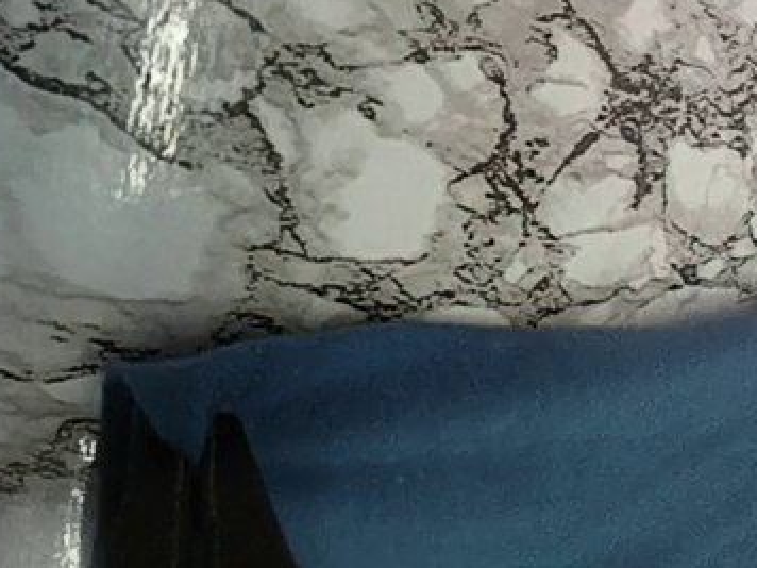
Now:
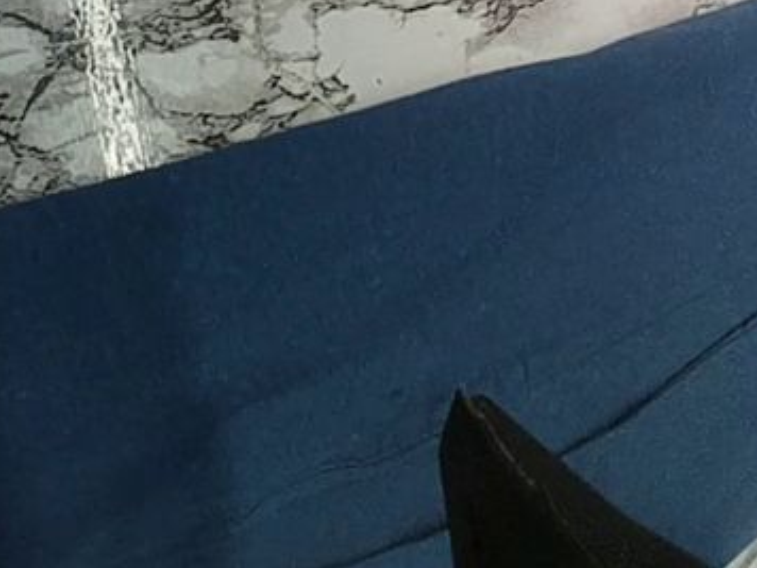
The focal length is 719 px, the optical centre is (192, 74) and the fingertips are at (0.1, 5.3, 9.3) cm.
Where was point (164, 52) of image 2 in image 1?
[694, 146]
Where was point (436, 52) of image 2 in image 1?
out of view
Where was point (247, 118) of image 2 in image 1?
[718, 252]
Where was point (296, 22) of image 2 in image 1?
out of view
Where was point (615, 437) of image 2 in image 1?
out of view
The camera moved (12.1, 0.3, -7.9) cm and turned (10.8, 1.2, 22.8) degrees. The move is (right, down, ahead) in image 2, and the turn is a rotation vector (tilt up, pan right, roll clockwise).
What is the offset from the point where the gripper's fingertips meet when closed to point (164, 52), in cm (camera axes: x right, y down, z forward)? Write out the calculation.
In image 1: (694, 146)
Lens distortion: too large to triangulate
Depth ≈ 21.3 cm
Right of the camera = (x - centre x) * depth / focal length = (164 - 192) * 21.3 / 719 = -0.8 cm
Down from the camera = (y - centre y) * depth / focal length = (52 - 74) * 21.3 / 719 = -0.7 cm
Offset = (right, down, depth) - fingertips = (-0.8, -0.7, 21.3) - (0.1, 5.3, 9.3) = (-0.9, -6.0, 12.0) cm
Would the fingertips close on that exact spot? no
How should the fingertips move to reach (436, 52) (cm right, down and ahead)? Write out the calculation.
In image 1: out of view, so can't triangulate
Depth ≈ 23.5 cm
Right of the camera ≈ 8.3 cm
Down from the camera ≈ -0.7 cm
Offset = (right, down, depth) - fingertips = (8.3, -0.7, 23.5) - (0.1, 5.3, 9.3) = (8.2, -6.0, 14.2) cm
Would the fingertips close on that exact spot? no
